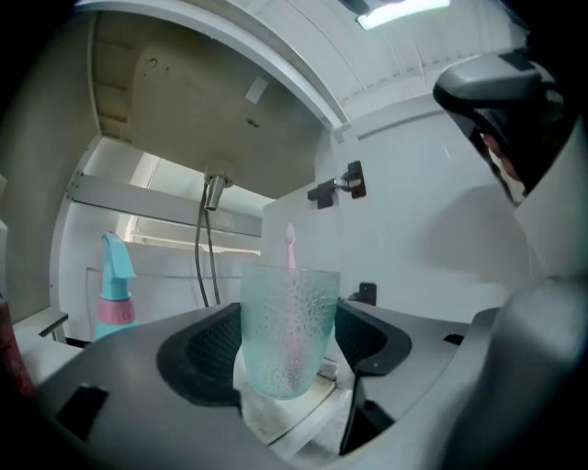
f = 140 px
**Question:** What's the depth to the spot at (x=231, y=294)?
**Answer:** That's 499 mm.

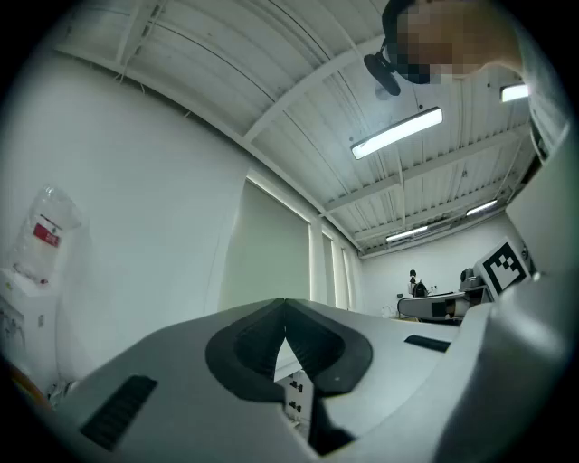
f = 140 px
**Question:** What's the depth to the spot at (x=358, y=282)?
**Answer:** That's 3737 mm.

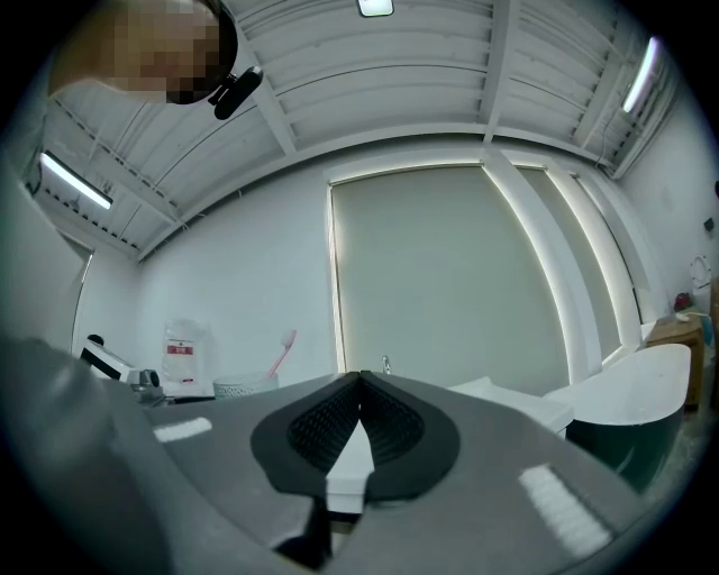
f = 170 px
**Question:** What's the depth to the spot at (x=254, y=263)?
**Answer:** That's 1128 mm.

